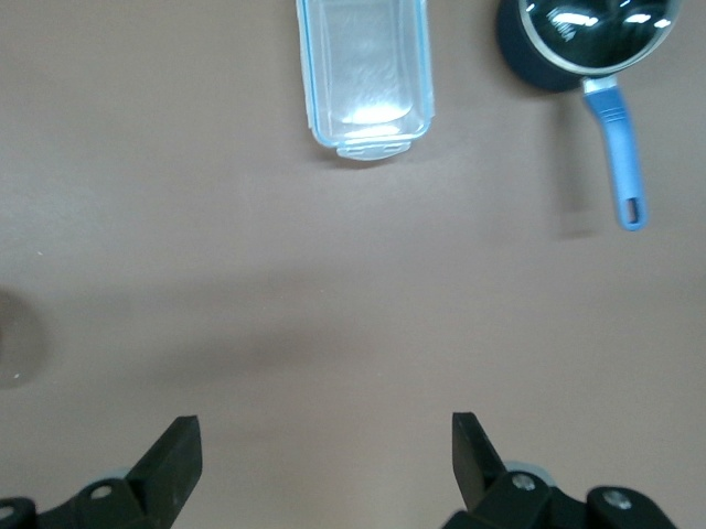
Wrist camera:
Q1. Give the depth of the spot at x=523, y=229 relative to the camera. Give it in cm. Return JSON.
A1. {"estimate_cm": 56.1}

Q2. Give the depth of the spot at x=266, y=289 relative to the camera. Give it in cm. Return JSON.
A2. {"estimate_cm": 56.1}

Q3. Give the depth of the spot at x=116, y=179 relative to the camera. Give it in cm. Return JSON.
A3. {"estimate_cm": 53.6}

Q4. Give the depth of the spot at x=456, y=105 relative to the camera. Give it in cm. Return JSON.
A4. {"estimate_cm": 53.9}

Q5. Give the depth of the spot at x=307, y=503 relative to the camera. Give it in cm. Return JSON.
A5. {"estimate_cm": 59.4}

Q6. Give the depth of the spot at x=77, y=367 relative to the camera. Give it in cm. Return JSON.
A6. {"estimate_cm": 56.2}

